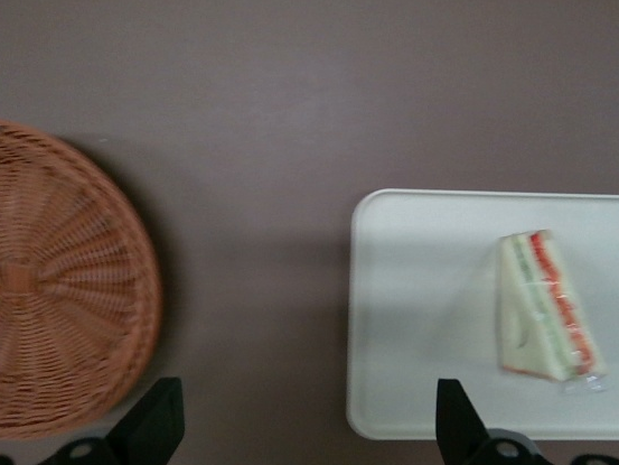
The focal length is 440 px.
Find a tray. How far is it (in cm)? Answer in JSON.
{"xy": [423, 278], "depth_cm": 44.1}
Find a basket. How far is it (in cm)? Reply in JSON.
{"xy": [72, 284], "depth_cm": 41.8}
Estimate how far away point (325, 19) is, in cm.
40.0
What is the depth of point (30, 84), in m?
0.402
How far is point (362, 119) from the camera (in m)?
0.415
